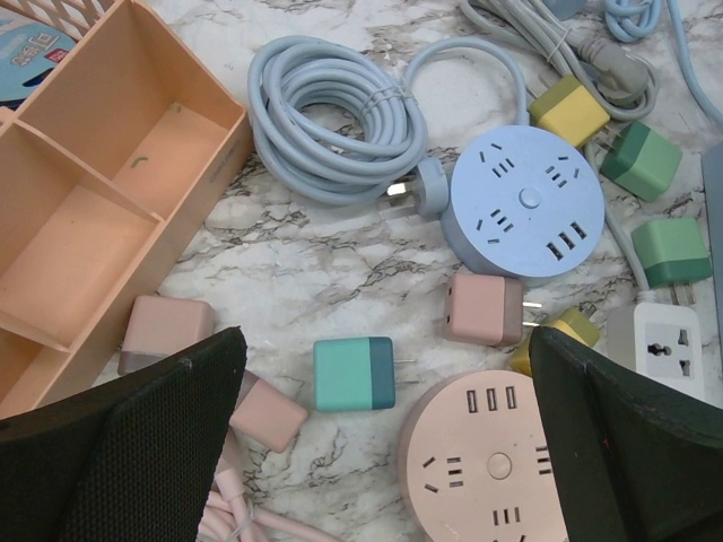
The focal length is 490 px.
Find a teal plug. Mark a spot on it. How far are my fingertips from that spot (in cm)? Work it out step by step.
Where the fingertips would meet: at (387, 338), depth ≈ 14.9 cm
Teal plug: at (355, 383), depth ≈ 27.3 cm
Ahead = object depth − fingertip depth = 27.3 − 14.9 = 12.4 cm
Right of the fingertips ≈ -2.4 cm
Down from the fingertips ≈ 4.1 cm
Distance = √(ahead² + right² + down²) = √(12.4² + (-2.4)² + 4.1²) = 13.3 cm
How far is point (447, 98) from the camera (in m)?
0.363
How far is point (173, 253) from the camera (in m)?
0.286
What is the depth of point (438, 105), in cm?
36.0
